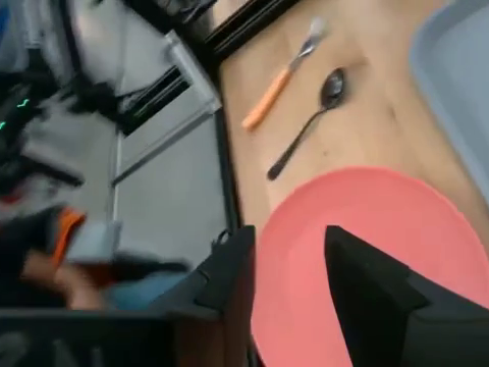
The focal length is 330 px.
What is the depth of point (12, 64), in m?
0.593
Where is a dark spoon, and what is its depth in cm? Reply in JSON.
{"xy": [333, 90], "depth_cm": 43.5}
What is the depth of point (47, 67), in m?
0.625
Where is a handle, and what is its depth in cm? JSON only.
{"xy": [258, 113], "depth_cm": 51.1}
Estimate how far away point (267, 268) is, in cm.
41.7
